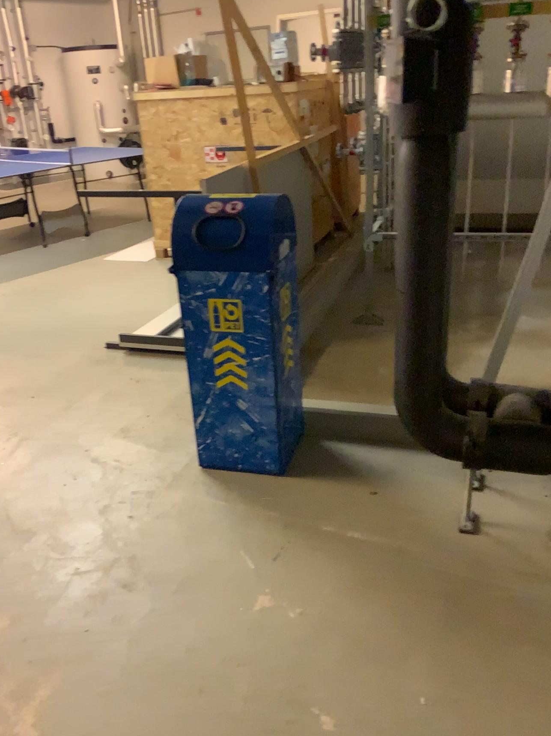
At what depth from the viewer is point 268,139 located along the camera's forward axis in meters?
4.70

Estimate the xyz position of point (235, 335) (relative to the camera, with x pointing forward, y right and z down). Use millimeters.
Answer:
(2514, -147, -121)

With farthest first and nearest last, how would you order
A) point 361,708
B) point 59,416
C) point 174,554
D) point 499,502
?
point 59,416, point 499,502, point 174,554, point 361,708

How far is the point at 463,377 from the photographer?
11.4 feet

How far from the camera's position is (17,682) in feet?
6.09

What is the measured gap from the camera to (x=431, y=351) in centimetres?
213

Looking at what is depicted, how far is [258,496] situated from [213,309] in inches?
29.1

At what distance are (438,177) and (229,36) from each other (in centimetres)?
253

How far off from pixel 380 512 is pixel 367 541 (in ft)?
0.57

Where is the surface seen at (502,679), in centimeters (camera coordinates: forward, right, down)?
(177, 59, 81)

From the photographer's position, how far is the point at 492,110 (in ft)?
11.2

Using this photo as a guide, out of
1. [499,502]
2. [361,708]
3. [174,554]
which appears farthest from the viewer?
[499,502]

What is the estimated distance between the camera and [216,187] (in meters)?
4.07

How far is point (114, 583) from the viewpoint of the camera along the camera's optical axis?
7.19 ft

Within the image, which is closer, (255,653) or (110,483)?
(255,653)

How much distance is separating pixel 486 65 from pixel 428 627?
381cm

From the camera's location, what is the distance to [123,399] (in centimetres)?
345

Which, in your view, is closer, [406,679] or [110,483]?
[406,679]

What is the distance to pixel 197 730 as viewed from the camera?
1.69 metres

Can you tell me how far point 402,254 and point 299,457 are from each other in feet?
3.77

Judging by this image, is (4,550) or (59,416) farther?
(59,416)

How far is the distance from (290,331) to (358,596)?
43.1 inches

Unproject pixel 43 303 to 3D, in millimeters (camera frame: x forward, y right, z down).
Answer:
(4961, -1699, -473)
